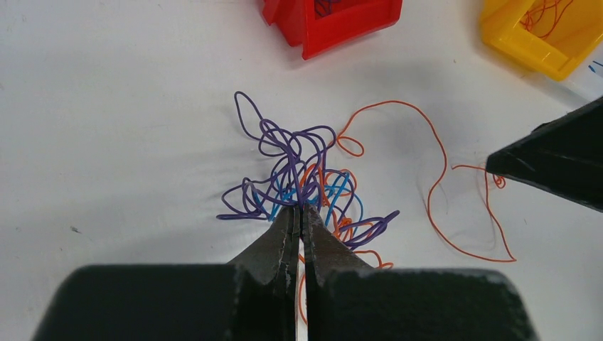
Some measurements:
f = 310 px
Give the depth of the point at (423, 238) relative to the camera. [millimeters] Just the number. 305
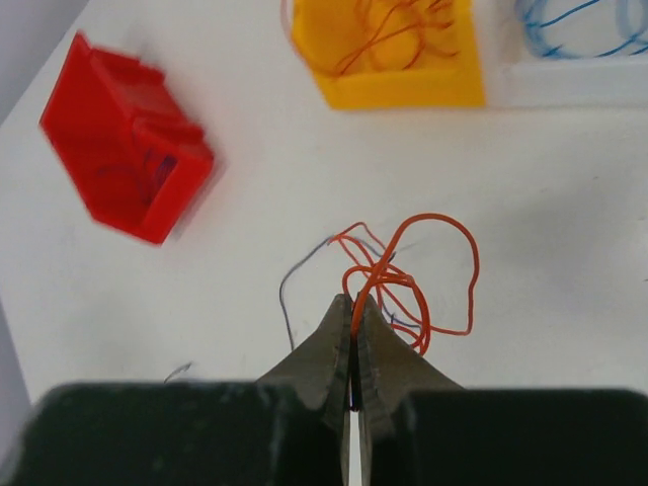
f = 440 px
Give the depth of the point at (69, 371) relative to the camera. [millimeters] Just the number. 668
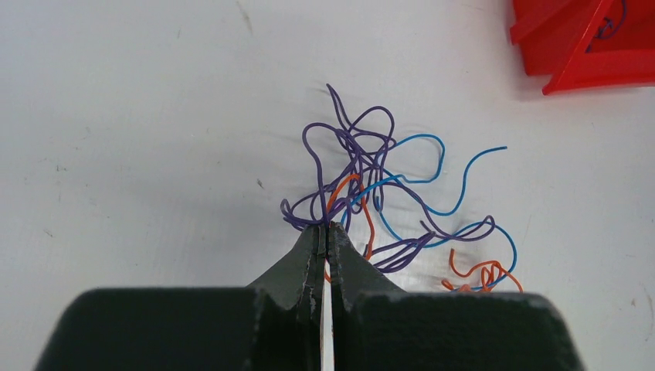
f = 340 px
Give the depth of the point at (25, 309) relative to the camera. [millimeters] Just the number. 196
